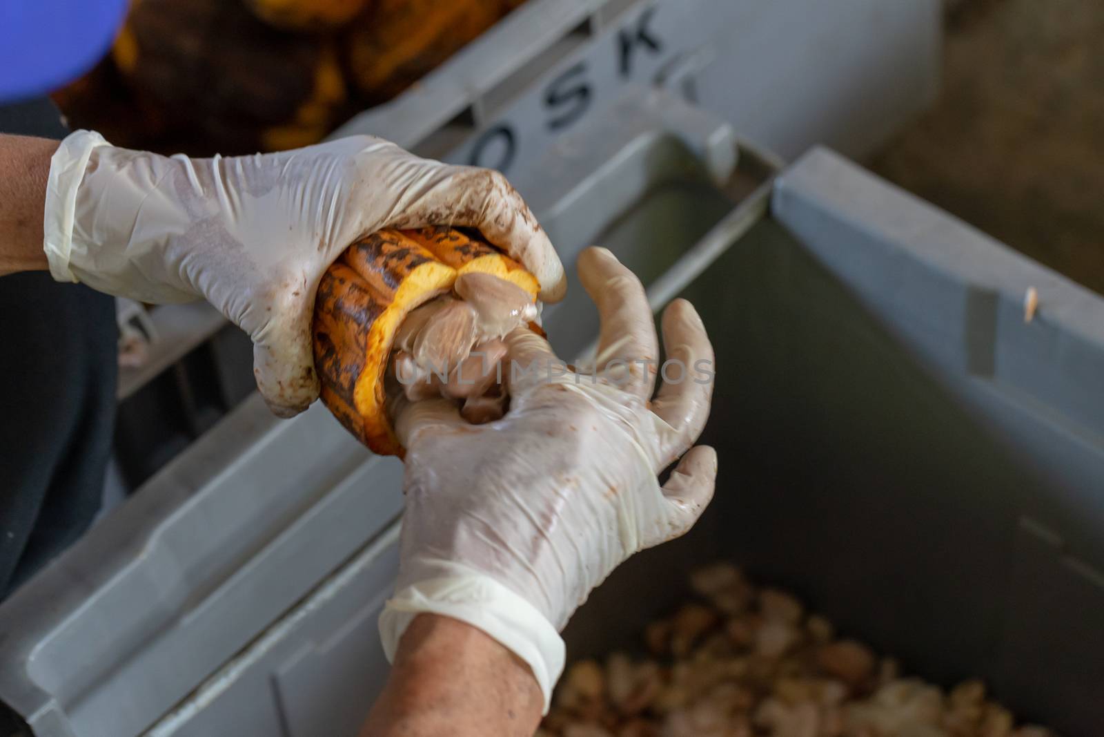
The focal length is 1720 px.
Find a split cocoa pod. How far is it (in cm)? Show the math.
Pixel: (381, 313)
Endpoints: (326, 405), (450, 228)
Size in the image = sqrt((450 - 326)^2 + (405 - 228)^2) = 216 px
Actual size ≈ 8.9 cm
Distance = focal length * actual size / size in the image = 1720 * 8.9 / 216 = 70.9 cm
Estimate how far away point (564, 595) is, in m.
0.685
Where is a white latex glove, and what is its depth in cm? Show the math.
Pixel: (261, 232)
Endpoints: (49, 232), (544, 232)
Size in the image = 544 - 49 = 495 px
Actual size ≈ 21.2 cm
Distance = focal length * actual size / size in the image = 1720 * 21.2 / 495 = 73.7 cm
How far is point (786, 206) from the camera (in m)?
0.941
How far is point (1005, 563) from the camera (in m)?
0.947
